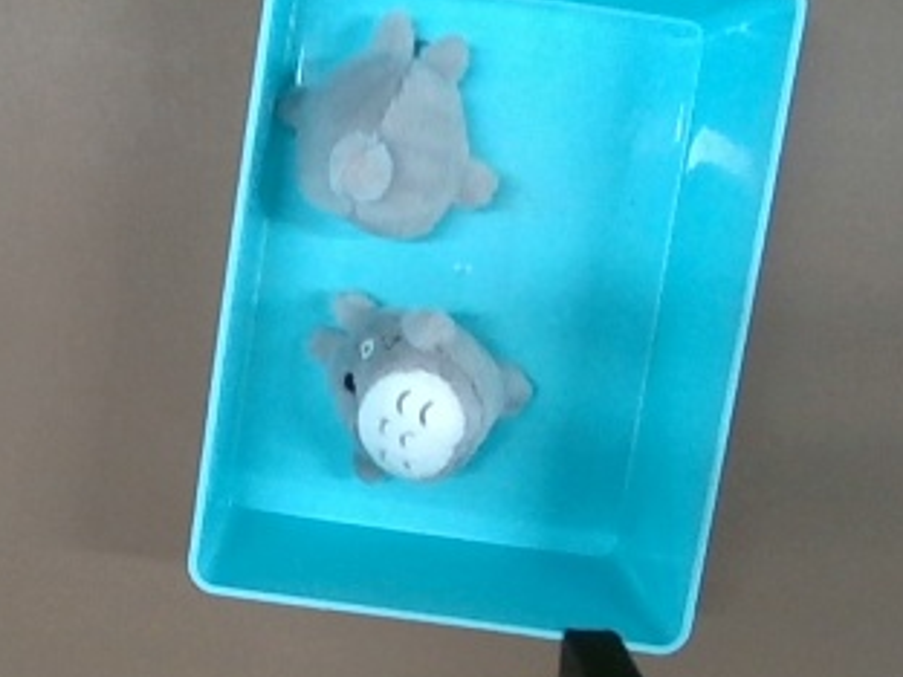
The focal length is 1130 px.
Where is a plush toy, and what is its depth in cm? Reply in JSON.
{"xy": [383, 134], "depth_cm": 53.5}
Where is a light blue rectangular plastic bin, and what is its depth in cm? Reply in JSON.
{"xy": [626, 85], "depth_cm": 60.7}
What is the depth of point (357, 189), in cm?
52.2
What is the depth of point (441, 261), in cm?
61.9
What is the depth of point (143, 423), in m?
0.63
